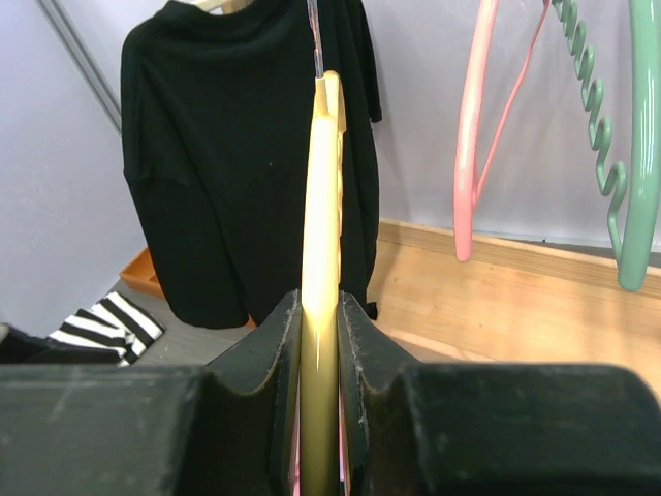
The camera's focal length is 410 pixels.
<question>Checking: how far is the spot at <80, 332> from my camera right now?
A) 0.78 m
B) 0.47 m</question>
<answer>A) 0.78 m</answer>
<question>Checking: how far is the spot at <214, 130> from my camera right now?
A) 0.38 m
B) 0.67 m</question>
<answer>A) 0.38 m</answer>
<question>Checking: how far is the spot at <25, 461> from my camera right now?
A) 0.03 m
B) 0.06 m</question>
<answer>A) 0.03 m</answer>
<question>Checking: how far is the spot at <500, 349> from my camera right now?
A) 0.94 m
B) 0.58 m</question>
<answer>B) 0.58 m</answer>
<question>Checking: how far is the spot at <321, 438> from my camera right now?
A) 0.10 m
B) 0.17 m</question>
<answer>A) 0.10 m</answer>
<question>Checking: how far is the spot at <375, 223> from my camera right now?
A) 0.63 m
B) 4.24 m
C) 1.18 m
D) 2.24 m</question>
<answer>A) 0.63 m</answer>
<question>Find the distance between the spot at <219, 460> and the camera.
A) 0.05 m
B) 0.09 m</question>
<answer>A) 0.05 m</answer>
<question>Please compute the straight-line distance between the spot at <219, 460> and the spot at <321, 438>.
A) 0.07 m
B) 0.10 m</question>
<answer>A) 0.07 m</answer>
